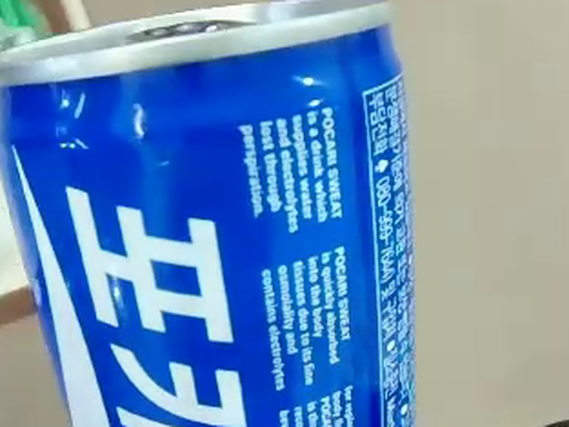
Q1. Estimate the distance from the camera to point 533,393.
A) 53.7 cm
B) 35.9 cm
C) 119.9 cm
D) 80.2 cm
A1. A

Q2. Estimate the distance from the camera to point 182,80.
A) 6.8 cm
B) 1.6 cm
C) 3.3 cm
A2. A

Q3. What distance separates point 191,66 from the camera?
A) 4.0 cm
B) 6.8 cm
C) 2.3 cm
D) 11.5 cm
A3. B

Q4. For this image, is point 491,329 less than 83 cm away from the camera?
A) Yes
B) No
A4. A

Q5. what is distance of point 215,153 to the camera
A) 1.9 cm
B) 2.9 cm
C) 7.0 cm
D) 4.5 cm
A5. C

Q6. distance from camera to point 215,122?
A) 13.8 cm
B) 27.6 cm
C) 6.9 cm
A6. C

